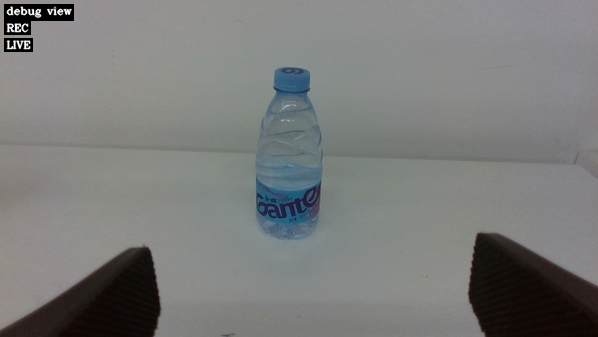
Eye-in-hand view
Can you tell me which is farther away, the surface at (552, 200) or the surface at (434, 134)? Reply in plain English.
Of the surface at (552, 200) and the surface at (434, 134), the more remote from the camera is the surface at (434, 134).
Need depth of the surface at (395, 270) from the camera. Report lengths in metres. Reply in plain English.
In camera coordinates, the surface at (395, 270) has a depth of 0.411 m.
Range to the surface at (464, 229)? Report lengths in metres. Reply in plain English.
The surface at (464, 229) sits 0.481 m from the camera.
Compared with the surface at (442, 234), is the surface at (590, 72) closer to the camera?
nope
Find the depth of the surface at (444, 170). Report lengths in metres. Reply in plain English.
From where the picture was taken, the surface at (444, 170) is about 0.609 m away.
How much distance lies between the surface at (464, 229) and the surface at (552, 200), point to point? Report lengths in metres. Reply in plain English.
The surface at (464, 229) and the surface at (552, 200) sit about 0.166 m from each other.
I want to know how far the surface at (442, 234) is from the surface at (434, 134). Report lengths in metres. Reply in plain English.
The straight-line distance between the surface at (442, 234) and the surface at (434, 134) is 0.242 m.
